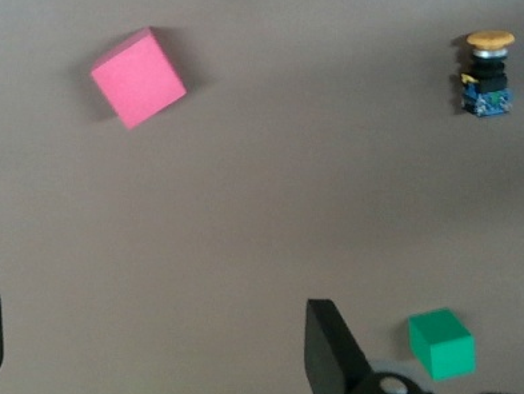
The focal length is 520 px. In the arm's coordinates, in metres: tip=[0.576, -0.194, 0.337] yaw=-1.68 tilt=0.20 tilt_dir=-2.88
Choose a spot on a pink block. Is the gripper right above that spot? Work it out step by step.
Pink block: pixel (136, 78)
Going straight down, the gripper lands at: (150, 114)
Offset right in the image ≈ -0.011 m
Offset up in the image ≈ 0.032 m
Image right, in the arm's axes = (cos(yaw), sin(yaw)) = (cos(-1.68), sin(-1.68)) = (-0.109, -0.994)
Image up, in the arm's axes = (-sin(yaw), cos(yaw)) = (0.994, -0.109)
Move = offset right × image right + offset up × image up = -0.011 × (-0.109, -0.994) + 0.032 × (0.994, -0.109) = (0.033, 0.007) m
New position = tip + move = (0.576, -0.194) + (0.033, 0.007) = (0.609, -0.187) m
Distance to move = √(0.033² + 0.007²) = 0.034 m
Lined up (within 0.02 m)? 0.034 ≥ 0.02, so no
